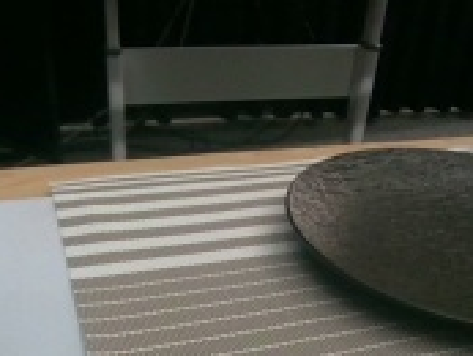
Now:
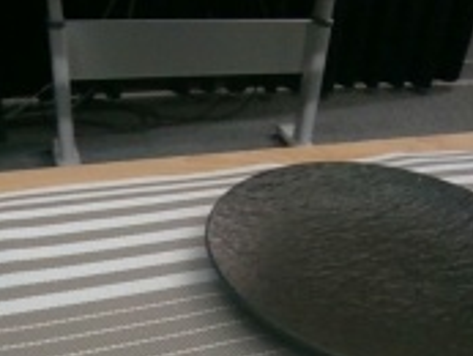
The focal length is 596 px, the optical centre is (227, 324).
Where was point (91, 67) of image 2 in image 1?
[145, 91]
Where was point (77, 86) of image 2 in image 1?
[131, 111]
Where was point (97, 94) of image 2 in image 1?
[147, 121]
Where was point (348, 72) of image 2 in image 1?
[394, 98]
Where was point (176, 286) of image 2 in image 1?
[258, 255]
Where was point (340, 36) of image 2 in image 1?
[387, 63]
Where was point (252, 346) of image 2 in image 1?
[336, 308]
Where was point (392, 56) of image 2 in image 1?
[438, 81]
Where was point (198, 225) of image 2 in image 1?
[275, 205]
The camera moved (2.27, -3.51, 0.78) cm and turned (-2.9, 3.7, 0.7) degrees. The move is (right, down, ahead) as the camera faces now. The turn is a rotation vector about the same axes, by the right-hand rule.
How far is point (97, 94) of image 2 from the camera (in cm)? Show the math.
Match in image 1: (147, 121)
Lens distortion: small
Without the rotation = (147, 121) rotated by (2.9, -3.7, -0.7) degrees = (103, 85)
Shift in y = 85 - 94 = -9 px, too small to triangulate
Depth by eye ≈ 208.6 cm
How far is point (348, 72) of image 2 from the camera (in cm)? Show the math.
Match in image 1: (394, 98)
Lens distortion: small
Without the rotation = (394, 98) rotated by (2.9, -3.7, -0.7) degrees = (353, 65)
Shift in y = 65 - 72 = -7 px, too small to triangulate
Depth by eye ≈ 236.3 cm
